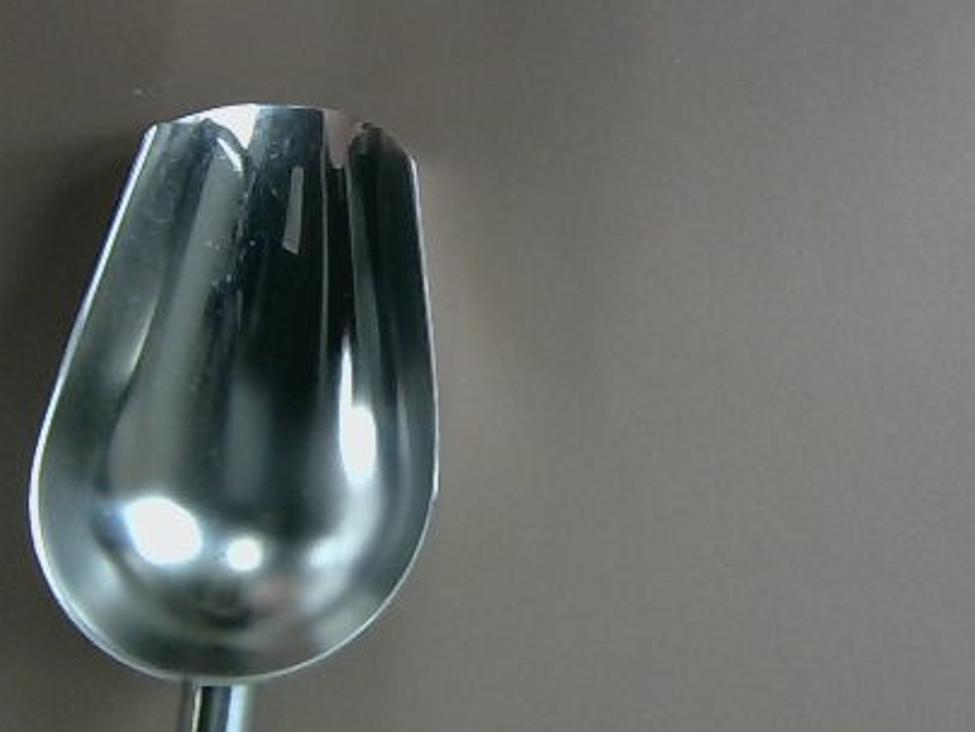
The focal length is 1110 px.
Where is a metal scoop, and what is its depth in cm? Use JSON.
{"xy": [234, 482], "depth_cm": 28.8}
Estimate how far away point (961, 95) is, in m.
0.327
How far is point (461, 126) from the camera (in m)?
0.315
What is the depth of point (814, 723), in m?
0.329
